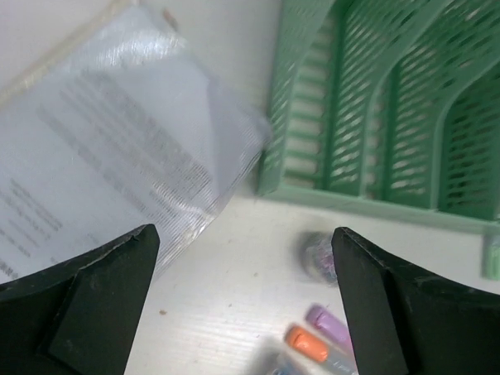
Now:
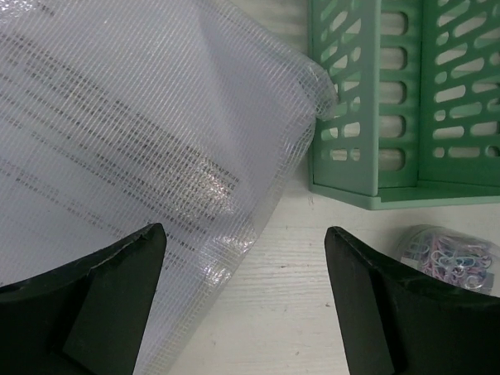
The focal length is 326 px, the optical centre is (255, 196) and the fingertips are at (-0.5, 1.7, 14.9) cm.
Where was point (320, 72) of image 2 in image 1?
[266, 122]
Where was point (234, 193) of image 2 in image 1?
[207, 186]
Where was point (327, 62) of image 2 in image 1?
[275, 118]
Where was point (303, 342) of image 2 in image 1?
[235, 298]
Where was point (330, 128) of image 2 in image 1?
[269, 156]
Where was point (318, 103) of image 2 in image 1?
[263, 138]
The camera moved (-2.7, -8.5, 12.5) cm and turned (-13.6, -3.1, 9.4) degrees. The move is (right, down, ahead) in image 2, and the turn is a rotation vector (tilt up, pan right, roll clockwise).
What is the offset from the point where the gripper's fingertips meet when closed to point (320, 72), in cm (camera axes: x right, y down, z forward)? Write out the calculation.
Same point in image 1: (266, 122)
Lens distortion: small
With the camera's turn undone = (266, 122) rotated by (13.6, 3.1, -9.4) degrees = (265, 32)
Disparity in x = 265 − 320 = -55 px
Pixels from centre = 265 − 255 = 10 px
Depth = (focal length × move right − pixels from centre × move ahead) / disparity = (326 × (-2.7) − 10 × 12.5) / (-55) = (-880.2 − 125) / (-55) = -1005.2 / (-55) = 18.3 cm
Right of the camera = (x − centre x) × depth / focal length = (320 − 255) × 18.3 / 326 = 3.6 cm
Down from the camera = (y − centre y) × depth / focal length = (72 − 196) × 18.3 / 326 = -7.0 cm
From the fingertips = (right, down, depth) − fingertips = (3.6, -7.0, 18.3) − (-0.5, 1.7, 14.9) = (4.1, -8.7, 3.4) cm
Between the fingers? no
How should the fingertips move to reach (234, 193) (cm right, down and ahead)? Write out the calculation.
Same point in image 1: (207, 186)
Lens distortion: small
With the camera's turn undone = (207, 186) rotated by (13.6, 3.1, -9.4) degrees = (216, 114)
Disparity in y = 114 − 193 = -79 px
Pixels from centre = 114 − 196 = -82 px
Depth = (focal length × move down − pixels from centre × move ahead) / disparity = (326 × (-8.5) − (-82) × 12.5) / (-79) = (-2771 − (-1025)) / (-79) = -1746 / (-79) = 22.1 cm
Right of the camera = (x − centre x) × depth / focal length = (234 − 255) × 22.1 / 326 = -1.4 cm
Down from the camera = (y − centre y) × depth / focal length = (193 − 196) × 22.1 / 326 = -0.2 cm
From the fingertips = (right, down, depth) − fingertips = (-1.4, -0.2, 22.1) − (-0.5, 1.7, 14.9) = (-0.9, -1.9, 7.2) cm
Between the fingers? no
